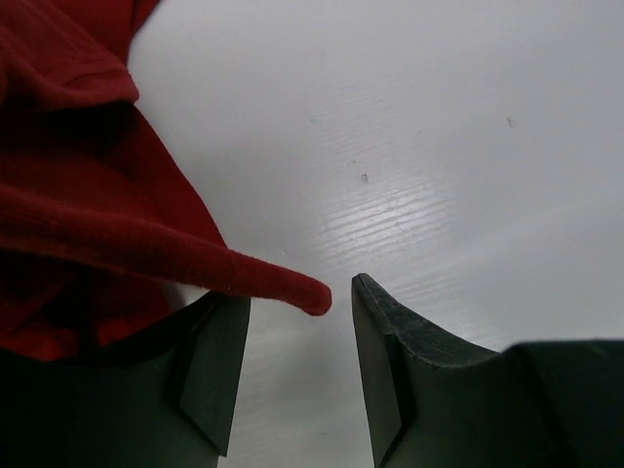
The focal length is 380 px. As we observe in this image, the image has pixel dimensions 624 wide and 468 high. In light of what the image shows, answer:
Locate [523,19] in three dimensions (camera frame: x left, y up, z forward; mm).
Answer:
(-120, 127, 218)

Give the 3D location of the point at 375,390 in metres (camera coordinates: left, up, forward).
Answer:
(-0.015, -0.038, 0.095)

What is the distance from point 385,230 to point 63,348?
17.3 cm

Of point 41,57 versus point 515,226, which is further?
point 515,226

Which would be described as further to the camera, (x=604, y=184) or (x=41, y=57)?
(x=604, y=184)

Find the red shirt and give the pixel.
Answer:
(107, 214)

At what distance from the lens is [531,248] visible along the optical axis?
0.662 feet

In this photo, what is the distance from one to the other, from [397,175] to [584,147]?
104mm

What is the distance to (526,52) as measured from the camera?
215mm

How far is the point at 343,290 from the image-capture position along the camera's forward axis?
0.202 metres

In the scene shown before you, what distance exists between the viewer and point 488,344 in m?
0.196

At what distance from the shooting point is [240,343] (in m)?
0.136

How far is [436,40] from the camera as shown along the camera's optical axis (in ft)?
0.714

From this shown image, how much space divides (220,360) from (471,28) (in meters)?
0.224

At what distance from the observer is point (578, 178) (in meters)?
0.205

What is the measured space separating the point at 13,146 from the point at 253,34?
138 millimetres

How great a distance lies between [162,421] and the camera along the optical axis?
0.222 feet
